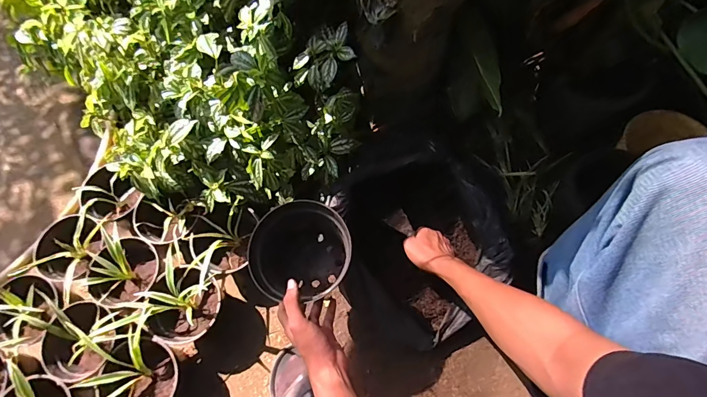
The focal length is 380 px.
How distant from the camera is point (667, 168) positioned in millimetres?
313

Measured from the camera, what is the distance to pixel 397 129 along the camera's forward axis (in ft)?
2.670

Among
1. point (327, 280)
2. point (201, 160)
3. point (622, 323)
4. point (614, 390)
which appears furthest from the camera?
point (201, 160)

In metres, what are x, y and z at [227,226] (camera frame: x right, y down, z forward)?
(-0.242, 0.055, 0.732)

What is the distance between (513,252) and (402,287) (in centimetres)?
21.1

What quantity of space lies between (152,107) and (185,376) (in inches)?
20.13

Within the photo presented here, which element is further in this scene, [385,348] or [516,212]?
[516,212]

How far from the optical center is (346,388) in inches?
18.18

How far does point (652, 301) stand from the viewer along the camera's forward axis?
32.2cm

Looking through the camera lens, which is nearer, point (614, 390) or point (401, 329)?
point (614, 390)

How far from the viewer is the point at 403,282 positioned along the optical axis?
2.417 feet

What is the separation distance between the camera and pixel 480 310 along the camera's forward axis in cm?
50.8

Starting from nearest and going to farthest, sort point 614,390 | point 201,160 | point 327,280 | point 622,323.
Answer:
point 614,390 < point 622,323 < point 327,280 < point 201,160

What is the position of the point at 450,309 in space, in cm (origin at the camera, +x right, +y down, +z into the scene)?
(17.9, 20.6, 70.3)

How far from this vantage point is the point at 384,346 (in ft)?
2.360

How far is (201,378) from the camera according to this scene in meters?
0.724

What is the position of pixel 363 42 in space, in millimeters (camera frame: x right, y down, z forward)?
(20, -304, 741)

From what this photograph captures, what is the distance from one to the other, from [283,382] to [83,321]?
0.445m

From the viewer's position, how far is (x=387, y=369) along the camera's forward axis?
2.335 ft

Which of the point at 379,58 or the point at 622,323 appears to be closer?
the point at 622,323

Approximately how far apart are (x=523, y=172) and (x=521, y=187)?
0.108 feet

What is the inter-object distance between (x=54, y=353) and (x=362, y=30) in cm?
80.3

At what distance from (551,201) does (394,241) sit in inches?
12.92
